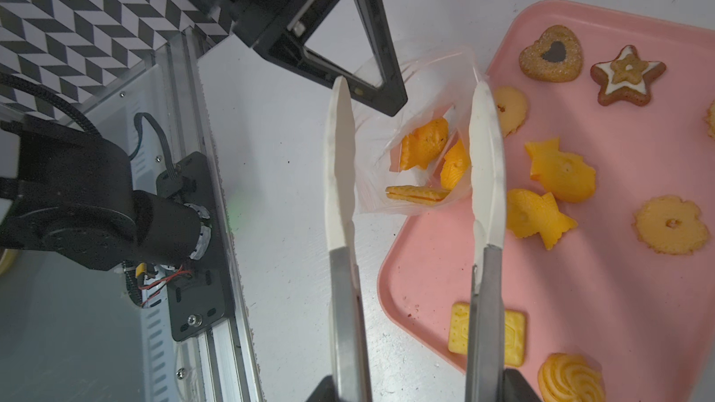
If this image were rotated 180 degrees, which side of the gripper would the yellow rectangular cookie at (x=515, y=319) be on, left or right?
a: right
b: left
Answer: b
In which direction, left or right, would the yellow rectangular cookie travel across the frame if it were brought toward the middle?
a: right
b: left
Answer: b
